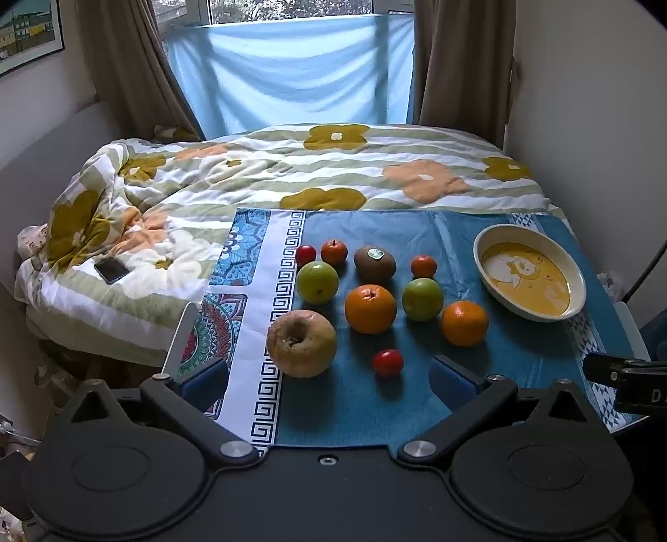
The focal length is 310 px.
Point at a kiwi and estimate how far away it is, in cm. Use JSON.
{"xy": [374, 264], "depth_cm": 41.1}
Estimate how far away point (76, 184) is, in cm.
74.6
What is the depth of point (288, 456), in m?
0.061
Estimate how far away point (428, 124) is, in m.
1.431
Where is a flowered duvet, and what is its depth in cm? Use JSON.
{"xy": [259, 175], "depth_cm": 105.6}
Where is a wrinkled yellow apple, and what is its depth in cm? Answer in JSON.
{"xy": [301, 343], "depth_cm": 30.8}
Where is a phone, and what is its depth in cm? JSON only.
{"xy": [111, 270], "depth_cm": 76.2}
